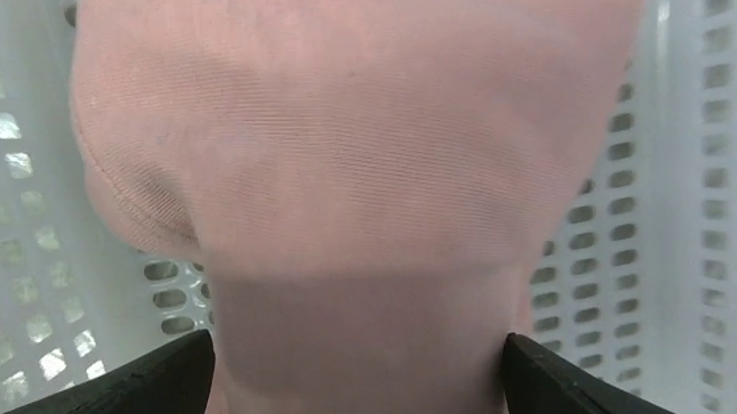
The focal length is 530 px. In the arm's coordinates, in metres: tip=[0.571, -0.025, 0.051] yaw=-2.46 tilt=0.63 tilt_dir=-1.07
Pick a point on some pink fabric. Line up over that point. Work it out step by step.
Pink fabric: pixel (365, 140)
Going straight down, the gripper lands at: (355, 345)
Gap right in the image ≈ 0.001 m
Gap up in the image ≈ 0.056 m
Image right, in the arm's axes = (cos(yaw), sin(yaw)) = (cos(-2.46), sin(-2.46)) = (-0.777, -0.630)
Image up, in the arm's axes = (-sin(yaw), cos(yaw)) = (0.630, -0.777)
Move = gap right × image right + gap up × image up = 0.001 × (-0.777, -0.630) + 0.056 × (0.630, -0.777) = (0.035, -0.044) m
Goal = tip + move = (0.571, -0.025) + (0.035, -0.044) = (0.606, -0.069) m
Length of the move = √(0.035² + (-0.044)²) = 0.056 m
Lined up before the move (within 0.02 m)? 0.056 ≥ 0.02, so no
